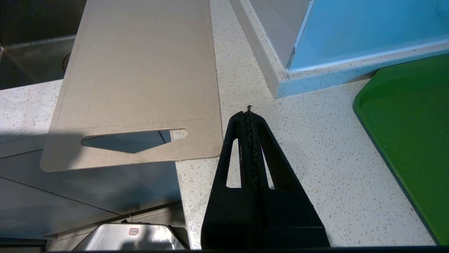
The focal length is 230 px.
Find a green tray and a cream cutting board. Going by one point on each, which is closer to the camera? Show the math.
Green tray: at (410, 140), depth ≈ 33.6 cm
Cream cutting board: at (140, 70), depth ≈ 38.6 cm
Compare the depths: 33.6 < 38.6
Closer to the camera: green tray
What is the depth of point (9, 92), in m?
0.368
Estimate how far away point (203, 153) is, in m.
0.319
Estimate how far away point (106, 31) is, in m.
0.430
